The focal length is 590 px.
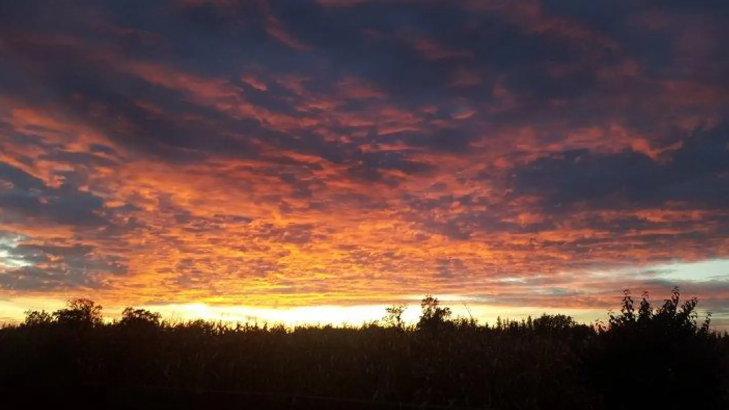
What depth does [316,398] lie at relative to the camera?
1577cm

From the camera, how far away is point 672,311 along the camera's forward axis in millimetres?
12028

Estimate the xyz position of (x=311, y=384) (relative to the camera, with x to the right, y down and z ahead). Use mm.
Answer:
(-1563, 5311, 17523)

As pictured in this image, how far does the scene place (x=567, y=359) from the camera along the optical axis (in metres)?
16.7

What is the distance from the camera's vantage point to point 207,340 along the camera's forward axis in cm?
2143

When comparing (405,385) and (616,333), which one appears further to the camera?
(405,385)

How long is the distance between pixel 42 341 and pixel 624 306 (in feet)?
63.4

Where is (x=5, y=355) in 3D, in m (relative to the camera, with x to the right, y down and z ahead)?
(-13.15, 5.50, 21.85)

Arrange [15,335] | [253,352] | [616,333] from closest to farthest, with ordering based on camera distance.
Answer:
1. [616,333]
2. [253,352]
3. [15,335]

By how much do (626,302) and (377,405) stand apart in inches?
264

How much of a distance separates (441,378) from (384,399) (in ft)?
6.17

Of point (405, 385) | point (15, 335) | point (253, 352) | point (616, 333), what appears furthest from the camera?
point (15, 335)

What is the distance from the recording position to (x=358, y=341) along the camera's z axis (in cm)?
2080

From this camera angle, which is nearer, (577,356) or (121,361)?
(577,356)

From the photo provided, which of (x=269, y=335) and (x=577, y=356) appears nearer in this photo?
(x=577, y=356)

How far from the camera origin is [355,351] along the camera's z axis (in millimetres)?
19664

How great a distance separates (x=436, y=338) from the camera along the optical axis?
72.7 ft

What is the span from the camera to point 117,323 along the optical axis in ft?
74.6

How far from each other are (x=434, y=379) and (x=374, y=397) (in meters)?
2.00

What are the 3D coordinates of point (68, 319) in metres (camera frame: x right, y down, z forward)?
(-11.69, 4.52, 23.49)

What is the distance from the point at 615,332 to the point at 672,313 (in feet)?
3.84

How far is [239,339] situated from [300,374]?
14.1 ft

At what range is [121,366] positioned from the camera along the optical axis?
19.4 metres
